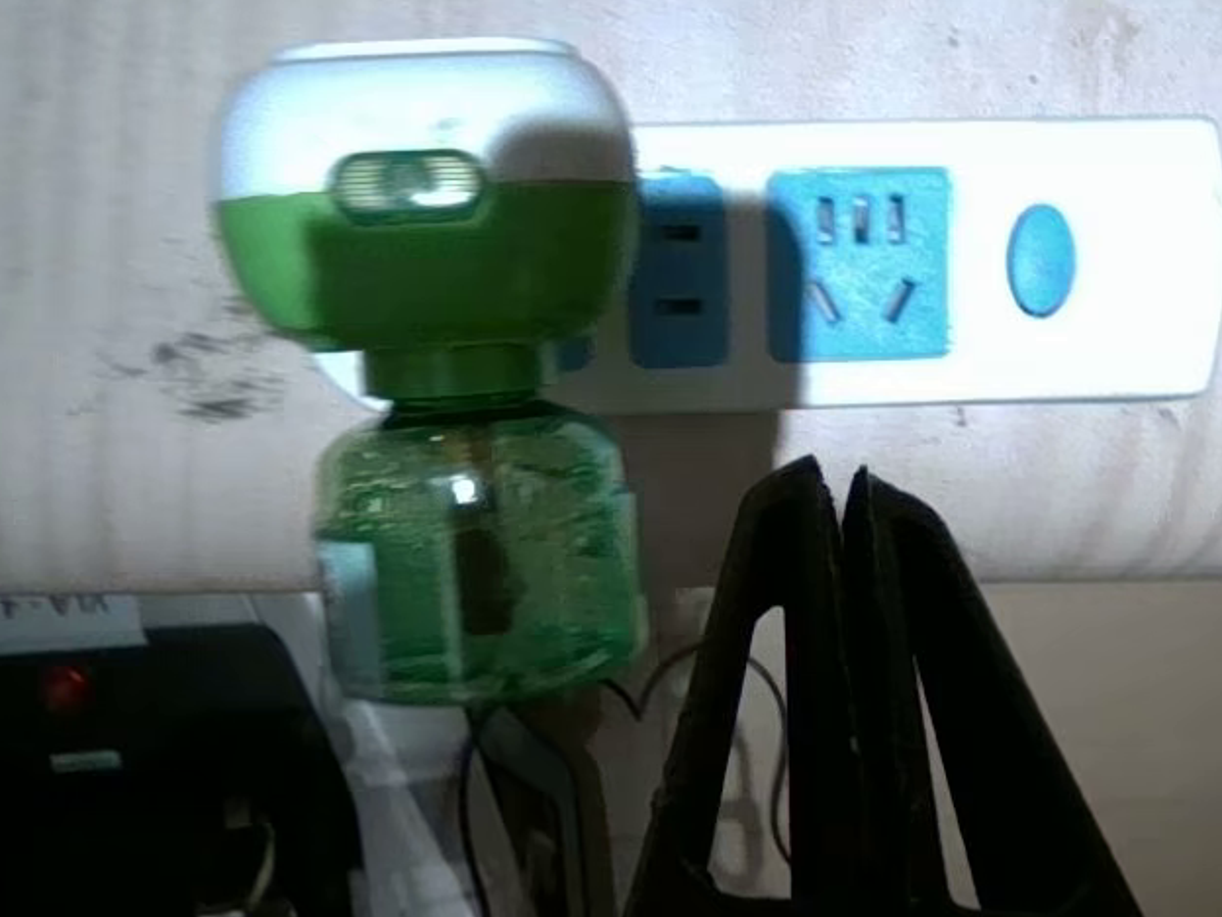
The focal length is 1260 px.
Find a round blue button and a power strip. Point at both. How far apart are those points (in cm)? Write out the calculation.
Round blue button: at (1040, 236), depth ≈ 25.2 cm
Power strip: at (884, 259), depth ≈ 25.4 cm
Offset in the image plane ≈ 3.2 cm
Depth offset = 25.4 - 25.2 = 0.2 cm
Distance = √(offset in the image plane² + depth offset²) = √(3.2² + 0.2²) = 3.2 cm
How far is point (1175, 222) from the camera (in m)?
0.25
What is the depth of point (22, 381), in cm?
27.5
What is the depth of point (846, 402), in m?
0.26
